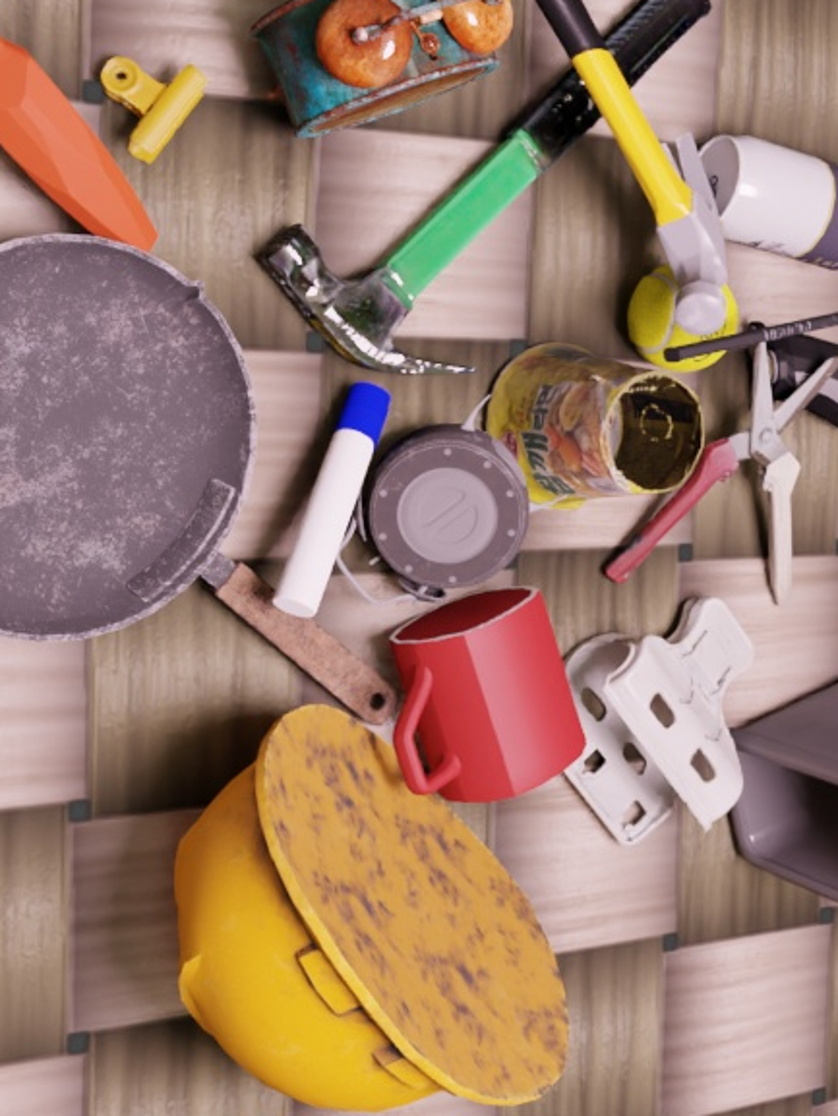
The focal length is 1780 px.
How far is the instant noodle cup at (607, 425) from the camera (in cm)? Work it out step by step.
Edges: (483, 425), (705, 425)
Real span ≈ 12.7 cm
Apparent span = 705 - 483 = 222 px
Distance from the camera = focal length * real span / apparent span = 1780 * 12.7 / 222 = 101.8 cm
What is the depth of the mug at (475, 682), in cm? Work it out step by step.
Edges: (489, 589), (489, 802)
Real span ≈ 11.9 cm
Apparent span = 802 - 589 = 213 px
Distance from the camera = focal length * real span / apparent span = 1780 * 11.9 / 213 = 99.4 cm
